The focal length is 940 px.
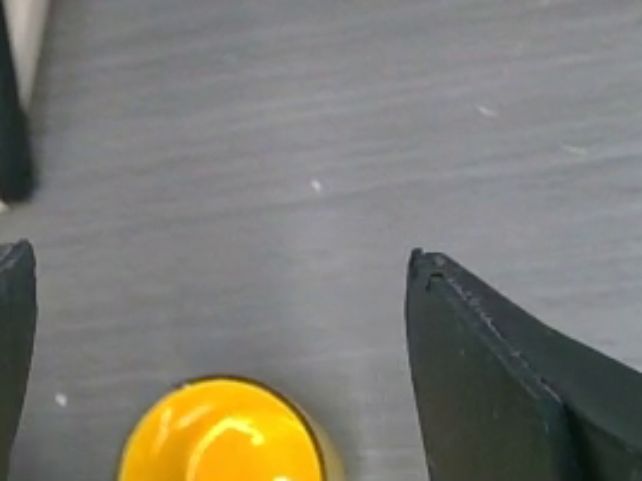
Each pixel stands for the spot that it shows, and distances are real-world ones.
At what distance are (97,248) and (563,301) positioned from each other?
240mm

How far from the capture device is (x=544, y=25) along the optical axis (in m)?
0.50

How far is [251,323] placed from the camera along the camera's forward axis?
1.579 feet

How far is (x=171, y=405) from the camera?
0.39 meters

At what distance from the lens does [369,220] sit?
1.598 ft

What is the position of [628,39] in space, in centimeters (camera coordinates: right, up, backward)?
(15.7, 10.4, -49.3)

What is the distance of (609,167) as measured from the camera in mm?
477

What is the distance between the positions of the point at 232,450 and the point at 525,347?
1.204ft

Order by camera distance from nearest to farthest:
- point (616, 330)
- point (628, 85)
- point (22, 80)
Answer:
point (616, 330) < point (628, 85) < point (22, 80)

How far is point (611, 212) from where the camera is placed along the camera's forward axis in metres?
0.47

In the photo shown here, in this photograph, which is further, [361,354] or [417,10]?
[417,10]

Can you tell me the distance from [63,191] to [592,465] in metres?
0.47

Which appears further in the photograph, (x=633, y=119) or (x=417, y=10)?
(x=417, y=10)

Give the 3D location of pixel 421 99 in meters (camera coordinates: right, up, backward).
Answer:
(0.052, 0.075, -0.500)

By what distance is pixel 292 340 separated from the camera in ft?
1.56

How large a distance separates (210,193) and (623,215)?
0.682ft

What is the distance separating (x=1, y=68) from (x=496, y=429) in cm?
42.3

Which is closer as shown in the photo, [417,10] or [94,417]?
[94,417]

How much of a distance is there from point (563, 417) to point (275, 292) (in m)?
0.40

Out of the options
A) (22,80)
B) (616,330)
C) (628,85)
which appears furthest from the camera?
(22,80)

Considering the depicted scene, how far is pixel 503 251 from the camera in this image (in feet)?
1.55

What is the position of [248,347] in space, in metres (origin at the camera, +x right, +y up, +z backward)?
(-0.037, -0.053, -0.478)

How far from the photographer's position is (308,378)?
0.47m
